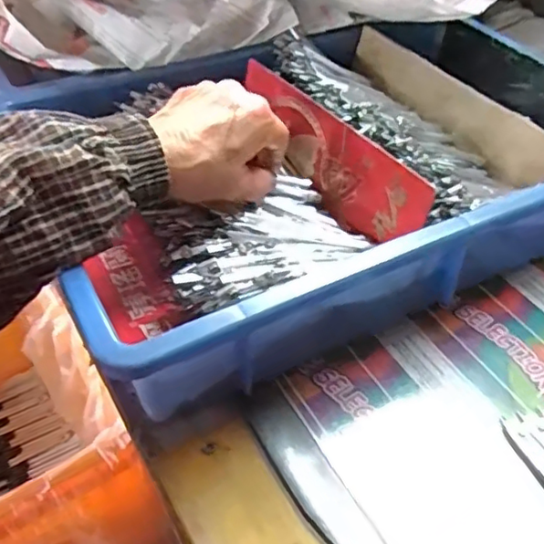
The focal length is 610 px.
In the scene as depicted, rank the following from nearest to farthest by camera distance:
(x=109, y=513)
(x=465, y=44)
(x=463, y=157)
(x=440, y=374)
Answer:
(x=440, y=374)
(x=463, y=157)
(x=109, y=513)
(x=465, y=44)

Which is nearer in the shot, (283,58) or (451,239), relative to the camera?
(451,239)

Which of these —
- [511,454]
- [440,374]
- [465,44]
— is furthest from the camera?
[465,44]

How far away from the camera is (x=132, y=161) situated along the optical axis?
335 millimetres

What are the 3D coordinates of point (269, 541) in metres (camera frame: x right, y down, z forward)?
(-0.001, 0.133, 0.293)

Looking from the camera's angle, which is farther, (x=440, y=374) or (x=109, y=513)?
(x=109, y=513)

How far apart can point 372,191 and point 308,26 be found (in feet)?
0.678

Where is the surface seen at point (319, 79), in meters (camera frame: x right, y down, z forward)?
(0.038, -0.151, 0.490)

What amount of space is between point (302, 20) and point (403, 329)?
0.299 m

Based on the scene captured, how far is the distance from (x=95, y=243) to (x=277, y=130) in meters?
0.142

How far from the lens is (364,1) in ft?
1.644

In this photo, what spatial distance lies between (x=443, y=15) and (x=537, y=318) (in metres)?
0.269

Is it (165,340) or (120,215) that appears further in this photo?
(120,215)

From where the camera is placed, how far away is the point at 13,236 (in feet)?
1.019

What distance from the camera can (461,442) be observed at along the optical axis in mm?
330

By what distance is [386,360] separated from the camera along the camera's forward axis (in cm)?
37.5

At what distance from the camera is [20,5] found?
543 mm

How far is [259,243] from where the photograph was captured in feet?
1.271

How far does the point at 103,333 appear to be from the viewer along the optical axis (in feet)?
0.962

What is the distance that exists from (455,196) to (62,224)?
23.2 centimetres

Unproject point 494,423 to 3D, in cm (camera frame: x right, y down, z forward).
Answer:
(12.7, 8.6, 33.7)

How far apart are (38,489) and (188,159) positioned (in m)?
0.269

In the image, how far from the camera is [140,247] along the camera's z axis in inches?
17.83
